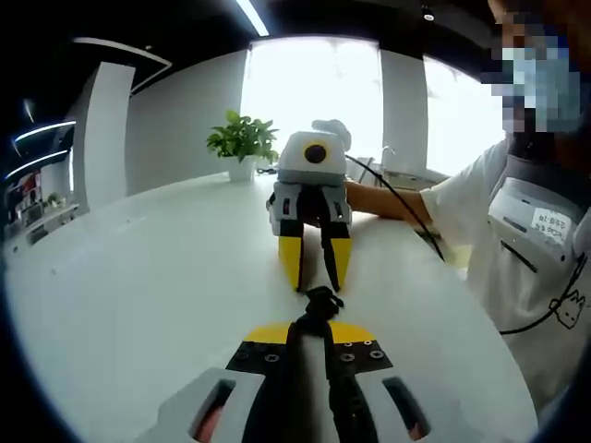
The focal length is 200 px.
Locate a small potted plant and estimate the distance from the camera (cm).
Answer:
(242,143), 84.0 cm

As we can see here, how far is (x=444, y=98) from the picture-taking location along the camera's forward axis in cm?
171.7

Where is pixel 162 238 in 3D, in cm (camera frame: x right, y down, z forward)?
(-23.2, 1.0, 26.1)

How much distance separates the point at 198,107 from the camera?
1998 millimetres

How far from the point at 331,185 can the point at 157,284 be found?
0.747ft

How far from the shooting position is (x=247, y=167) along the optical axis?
89.0cm

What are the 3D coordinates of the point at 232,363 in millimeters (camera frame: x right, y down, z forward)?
(-31, 57, 67)

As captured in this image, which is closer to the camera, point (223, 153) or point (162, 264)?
point (162, 264)

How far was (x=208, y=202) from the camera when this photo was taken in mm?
489

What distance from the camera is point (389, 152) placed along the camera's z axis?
215.1 centimetres

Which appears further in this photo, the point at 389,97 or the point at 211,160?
the point at 211,160

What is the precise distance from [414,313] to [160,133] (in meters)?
3.363

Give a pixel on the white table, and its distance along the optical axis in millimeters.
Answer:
(148,286), 150 millimeters

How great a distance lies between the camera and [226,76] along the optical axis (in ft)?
6.083

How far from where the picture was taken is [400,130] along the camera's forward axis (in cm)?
202.9

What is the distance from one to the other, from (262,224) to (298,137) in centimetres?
17.9

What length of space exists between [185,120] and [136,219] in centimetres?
261.6

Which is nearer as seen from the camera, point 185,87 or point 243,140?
point 243,140

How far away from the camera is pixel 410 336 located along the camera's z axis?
0.117 meters
